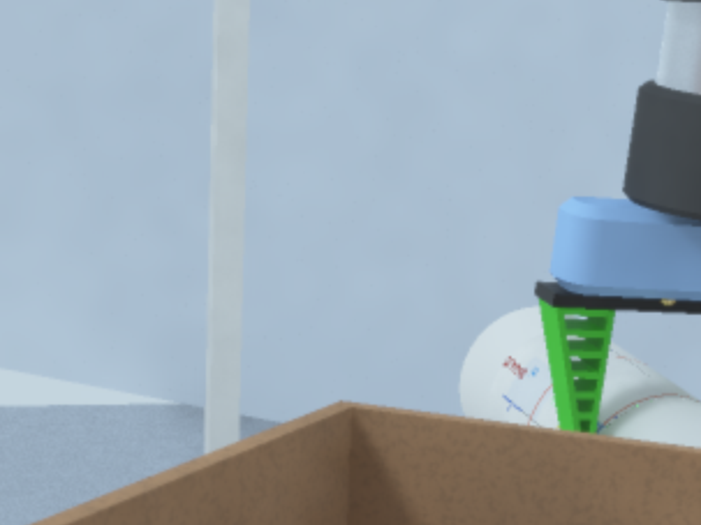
**Question:** If you measured straight from the surface at 665,98 to the surface at 505,375 with a ruler, what would you get?
**Answer:** My estimate is 18 centimeters.

**Question:** At what distance from the camera does the surface at 505,375 appear?
**Answer:** Around 79 centimeters.

**Question:** Is the surface at 674,519 less than 80 centimeters from the camera? (Y/N)
**Answer:** Y.

**Question:** Tell me by how much the surface at 493,392 is farther from the camera than the surface at 665,98.
**Answer:** The gap is 14 centimeters.

**Question:** what is distance between the surface at 674,519 and the surface at 493,392
**Answer:** About 43 centimeters.

**Question:** Give me the range from the camera to the surface at 623,204.
**Answer:** Depth: 67 centimeters.

**Question:** Guess how far the surface at 660,204 is from the lens.
**Answer:** That's 66 centimeters.

